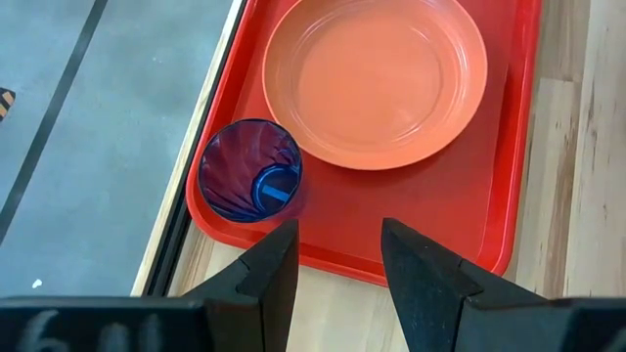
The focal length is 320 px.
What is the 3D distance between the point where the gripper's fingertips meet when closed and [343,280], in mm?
252

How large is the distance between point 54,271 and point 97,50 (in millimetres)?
1056

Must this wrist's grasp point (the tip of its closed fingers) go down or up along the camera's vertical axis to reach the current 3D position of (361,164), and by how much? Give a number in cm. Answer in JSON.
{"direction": "up", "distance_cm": 3.5}

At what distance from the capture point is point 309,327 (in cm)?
33.7

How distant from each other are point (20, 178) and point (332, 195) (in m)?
1.740

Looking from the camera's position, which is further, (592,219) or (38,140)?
(38,140)

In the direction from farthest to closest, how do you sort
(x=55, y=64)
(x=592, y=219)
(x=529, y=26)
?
(x=55, y=64), (x=529, y=26), (x=592, y=219)

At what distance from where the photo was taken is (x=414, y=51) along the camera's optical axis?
38.8 cm

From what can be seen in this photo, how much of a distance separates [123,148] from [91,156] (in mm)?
161

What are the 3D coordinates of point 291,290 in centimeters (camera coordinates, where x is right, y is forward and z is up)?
(-0.7, 9.0, -3.2)

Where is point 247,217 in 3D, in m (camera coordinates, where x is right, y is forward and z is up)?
(-0.061, 0.288, -0.035)

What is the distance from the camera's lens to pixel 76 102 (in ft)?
4.913

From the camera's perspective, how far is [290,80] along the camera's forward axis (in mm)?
391

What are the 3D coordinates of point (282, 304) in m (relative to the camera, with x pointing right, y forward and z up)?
(-0.008, 0.076, -0.030)

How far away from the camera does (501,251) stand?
0.313 m

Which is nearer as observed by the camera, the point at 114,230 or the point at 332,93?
the point at 332,93

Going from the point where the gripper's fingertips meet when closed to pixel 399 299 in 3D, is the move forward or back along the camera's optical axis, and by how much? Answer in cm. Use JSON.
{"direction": "back", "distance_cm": 2.0}

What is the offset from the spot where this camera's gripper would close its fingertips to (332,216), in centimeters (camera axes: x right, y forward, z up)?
(0.9, 25.0, -2.3)

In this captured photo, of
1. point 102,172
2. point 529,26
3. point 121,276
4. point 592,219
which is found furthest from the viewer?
point 102,172

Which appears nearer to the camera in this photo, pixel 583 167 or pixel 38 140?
pixel 583 167

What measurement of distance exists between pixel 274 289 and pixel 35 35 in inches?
89.21

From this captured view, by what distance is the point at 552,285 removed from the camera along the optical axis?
1.047 ft

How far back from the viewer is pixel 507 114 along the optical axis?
356 mm

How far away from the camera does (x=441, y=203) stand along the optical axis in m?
0.348

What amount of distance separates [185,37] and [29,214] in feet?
3.466

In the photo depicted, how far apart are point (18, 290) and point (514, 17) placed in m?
1.870

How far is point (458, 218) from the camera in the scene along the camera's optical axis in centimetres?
34.2
